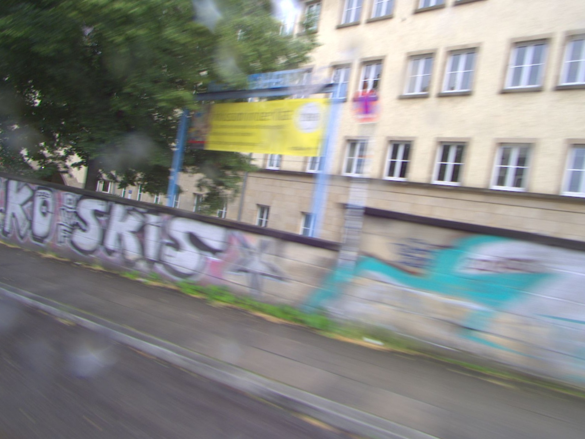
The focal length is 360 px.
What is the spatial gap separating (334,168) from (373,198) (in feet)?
9.19

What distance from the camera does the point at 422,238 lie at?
4553 mm

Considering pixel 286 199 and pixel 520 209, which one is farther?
pixel 286 199

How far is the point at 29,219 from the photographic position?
28.8 ft

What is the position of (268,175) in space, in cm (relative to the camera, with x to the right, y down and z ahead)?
(-137, -248, 2135)

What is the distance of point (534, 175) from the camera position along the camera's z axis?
13063 mm

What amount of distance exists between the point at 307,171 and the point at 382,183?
4.89 meters

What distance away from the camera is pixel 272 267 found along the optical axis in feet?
18.2

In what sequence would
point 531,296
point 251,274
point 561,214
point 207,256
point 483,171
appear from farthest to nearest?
1. point 483,171
2. point 561,214
3. point 207,256
4. point 251,274
5. point 531,296

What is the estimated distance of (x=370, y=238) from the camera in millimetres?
4866

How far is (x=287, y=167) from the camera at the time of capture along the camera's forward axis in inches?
813

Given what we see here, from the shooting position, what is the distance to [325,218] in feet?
60.9

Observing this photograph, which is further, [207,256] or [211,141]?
[211,141]

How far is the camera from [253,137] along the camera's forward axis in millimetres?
7347

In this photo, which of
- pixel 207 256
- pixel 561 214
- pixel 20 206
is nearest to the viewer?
pixel 207 256

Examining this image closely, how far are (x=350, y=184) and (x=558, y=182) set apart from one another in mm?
8525

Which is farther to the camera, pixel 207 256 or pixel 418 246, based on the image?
pixel 207 256

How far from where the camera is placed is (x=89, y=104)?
7.87 metres

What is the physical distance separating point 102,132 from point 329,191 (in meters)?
12.0

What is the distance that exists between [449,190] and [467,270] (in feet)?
37.5

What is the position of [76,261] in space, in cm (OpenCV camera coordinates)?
(-454, 85, 781)

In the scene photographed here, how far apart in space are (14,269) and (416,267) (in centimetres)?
719

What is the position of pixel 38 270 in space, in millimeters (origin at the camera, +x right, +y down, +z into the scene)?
(-4813, 929, 7071)
